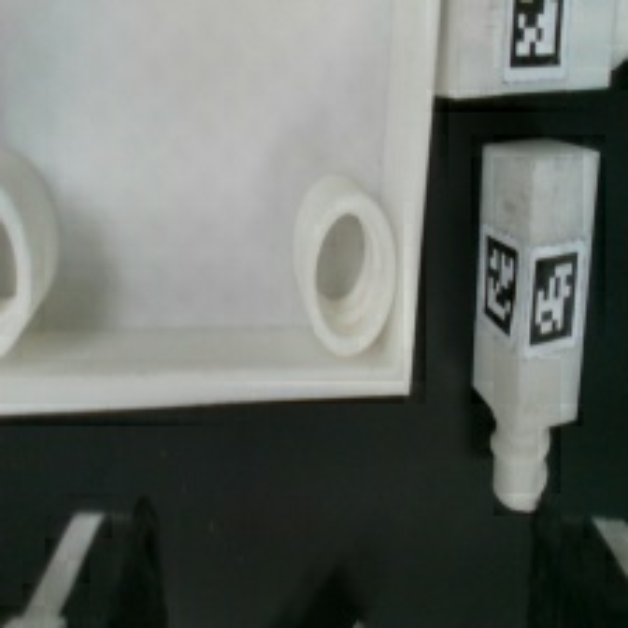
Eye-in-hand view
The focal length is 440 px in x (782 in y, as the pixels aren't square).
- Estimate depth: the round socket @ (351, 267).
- about 17.5 centimetres
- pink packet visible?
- nope
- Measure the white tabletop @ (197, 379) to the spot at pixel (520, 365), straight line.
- about 12.4 centimetres
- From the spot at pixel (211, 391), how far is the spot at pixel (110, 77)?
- about 6.8 centimetres
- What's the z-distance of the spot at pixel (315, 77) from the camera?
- about 16.4 centimetres
